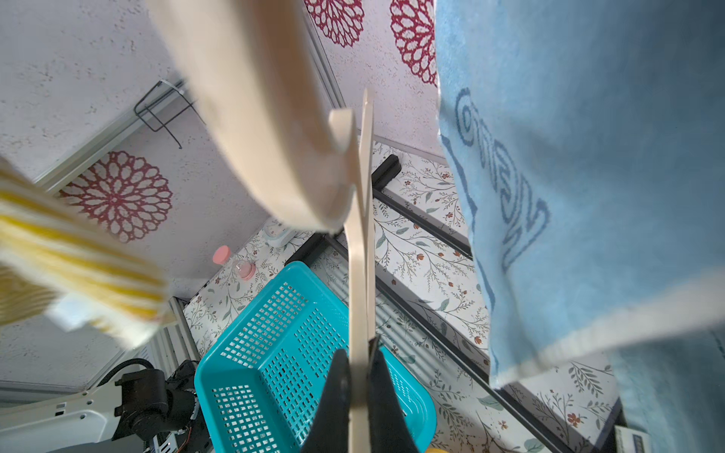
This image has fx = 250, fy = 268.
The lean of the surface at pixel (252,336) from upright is 16°.
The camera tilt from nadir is 39°.
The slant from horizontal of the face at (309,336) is 2°.
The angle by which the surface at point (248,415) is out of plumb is 16°.
